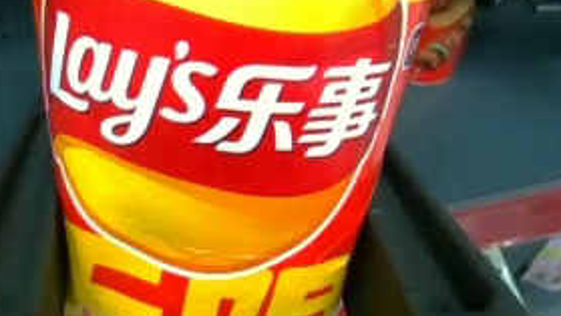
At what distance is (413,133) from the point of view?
0.58m

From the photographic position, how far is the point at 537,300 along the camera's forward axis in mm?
1006

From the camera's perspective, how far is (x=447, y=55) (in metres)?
0.62

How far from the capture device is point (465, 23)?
1.962 ft

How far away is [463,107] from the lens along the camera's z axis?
0.62 m

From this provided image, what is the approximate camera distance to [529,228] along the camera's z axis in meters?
0.56

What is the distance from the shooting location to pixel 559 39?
724 mm
